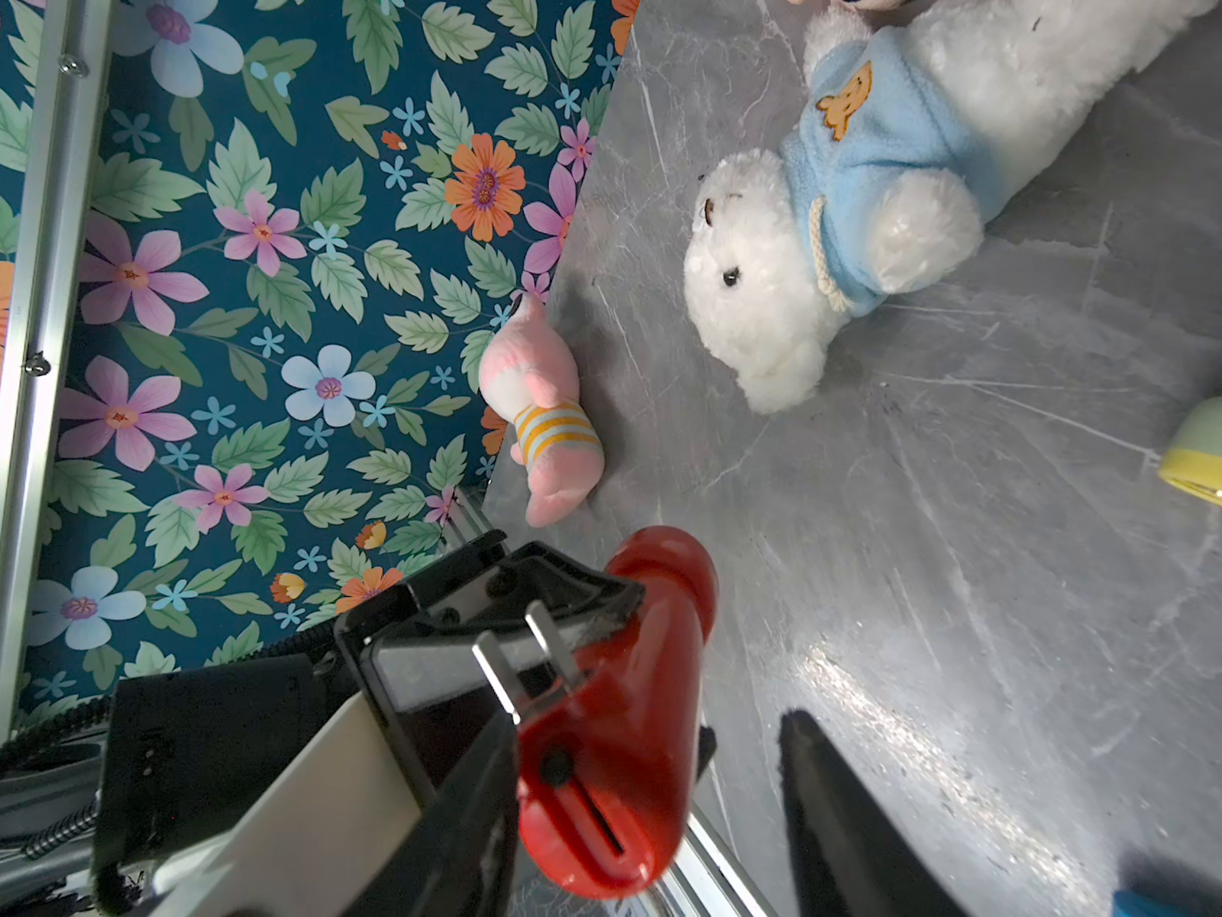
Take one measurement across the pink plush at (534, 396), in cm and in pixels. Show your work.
Physical size: about 17.1 cm
Opposite edges: (508, 322), (574, 507)
Size in pixels = sqrt((574 - 508)^2 + (507 - 322)^2) = 196 px
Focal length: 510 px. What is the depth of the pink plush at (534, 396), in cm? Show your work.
Depth = focal length * physical size / size in pixels = 510 * 17.1 / 196 = 44.5 cm
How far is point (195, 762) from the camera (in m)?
0.179
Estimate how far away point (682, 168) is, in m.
0.456
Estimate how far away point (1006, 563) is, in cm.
25.9
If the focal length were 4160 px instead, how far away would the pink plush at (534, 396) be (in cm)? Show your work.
Depth = focal length * physical size / size in pixels = 4160 * 17.1 / 196 = 362.9 cm
